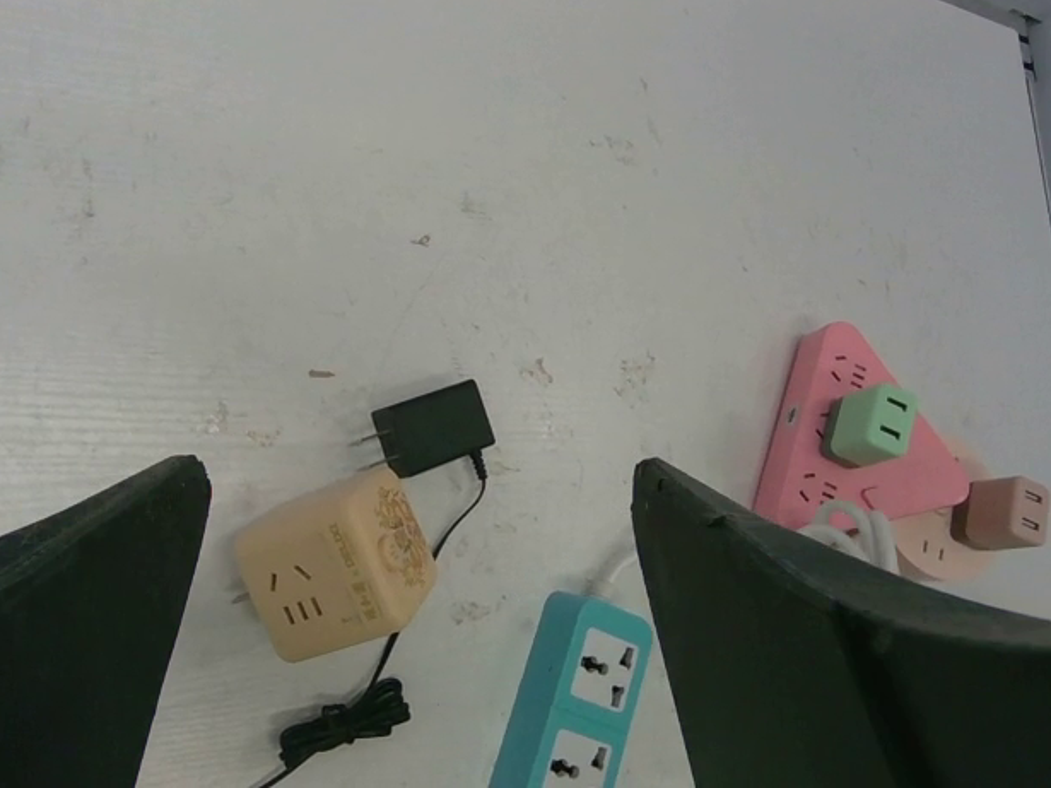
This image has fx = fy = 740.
On a slide of this picture viewed from its reverse side, which way from the green plug seen at (870, 421) is the black adapter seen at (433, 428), left or right?
Answer: right
Would pushing the black adapter to the right, as seen from the camera, move it toward the green plug seen at (870, 421)?
Answer: yes
Does the tan plug seen at (332, 556) fail to be farther from the camera than the green plug seen at (870, 421)?
Answer: yes
If this photo were mirrored left to right, would the tan plug seen at (332, 556) end up on the left half?
Answer: no
